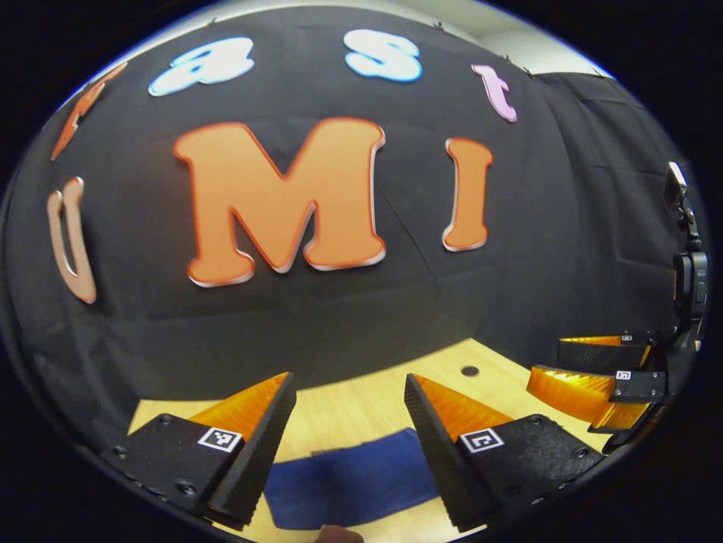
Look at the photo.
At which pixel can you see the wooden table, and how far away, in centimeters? x=359, y=411, 49.1 cm
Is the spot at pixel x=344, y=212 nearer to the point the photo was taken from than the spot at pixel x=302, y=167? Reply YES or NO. NO
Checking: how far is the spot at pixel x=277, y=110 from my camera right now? about 27.1 cm
